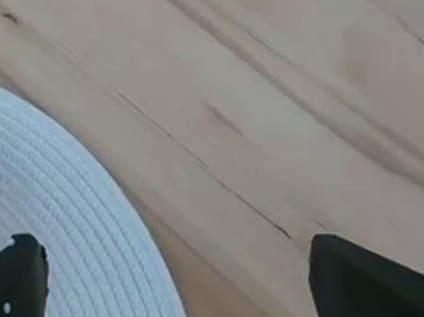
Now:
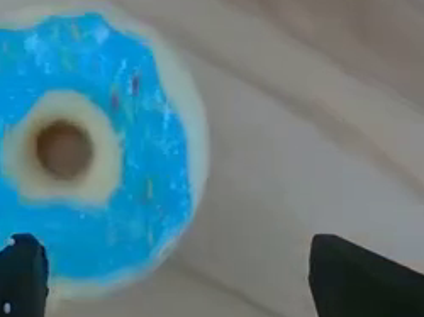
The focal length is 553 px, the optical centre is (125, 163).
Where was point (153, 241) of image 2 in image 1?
out of view
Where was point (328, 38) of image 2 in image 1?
out of view
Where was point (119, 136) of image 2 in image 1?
out of view
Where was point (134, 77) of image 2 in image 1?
out of view
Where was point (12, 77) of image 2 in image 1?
out of view
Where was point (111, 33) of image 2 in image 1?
out of view
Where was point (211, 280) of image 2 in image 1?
out of view
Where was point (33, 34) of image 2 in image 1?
out of view
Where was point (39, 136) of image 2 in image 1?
out of view
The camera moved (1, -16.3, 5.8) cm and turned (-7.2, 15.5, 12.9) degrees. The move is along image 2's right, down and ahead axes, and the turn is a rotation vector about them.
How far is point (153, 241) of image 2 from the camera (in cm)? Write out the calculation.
Match in image 1: out of view, so can't triangulate
Estimated depth ≈ 14.9 cm
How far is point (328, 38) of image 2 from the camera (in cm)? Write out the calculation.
Match in image 1: out of view, so can't triangulate
Estimated depth ≈ 17.1 cm
